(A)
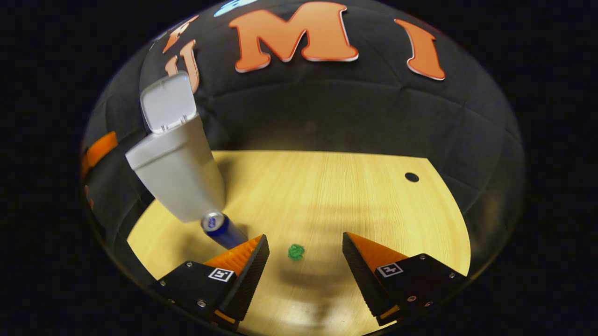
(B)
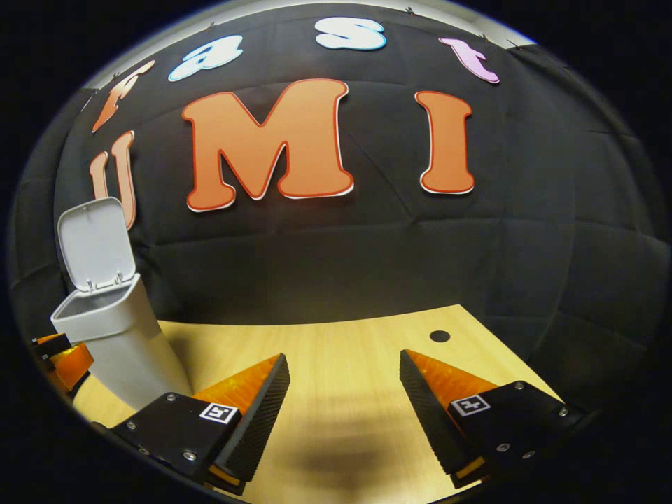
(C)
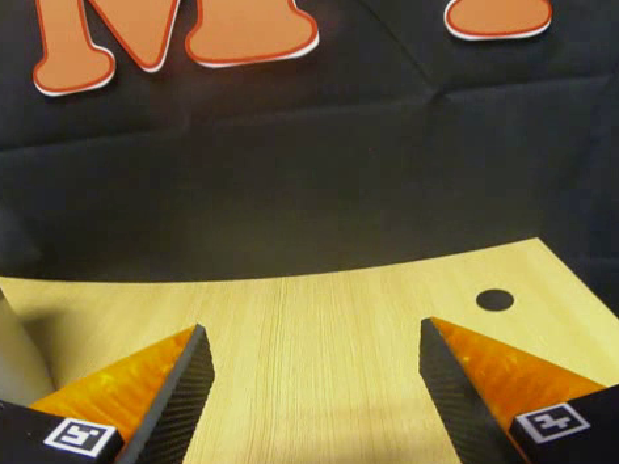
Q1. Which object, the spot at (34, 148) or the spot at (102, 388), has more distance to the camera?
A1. The spot at (34, 148) is further away.

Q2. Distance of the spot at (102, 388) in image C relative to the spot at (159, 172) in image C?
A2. roughly 53.5 cm

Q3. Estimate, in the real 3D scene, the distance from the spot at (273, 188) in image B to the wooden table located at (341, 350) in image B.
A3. About 48.9 cm.

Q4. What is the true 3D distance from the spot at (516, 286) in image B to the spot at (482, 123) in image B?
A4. Around 69.2 cm.

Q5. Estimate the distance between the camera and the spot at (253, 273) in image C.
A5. It's roughly 73.0 cm from the lens.

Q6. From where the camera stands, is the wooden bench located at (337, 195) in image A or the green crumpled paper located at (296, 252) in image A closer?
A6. Going with the green crumpled paper.

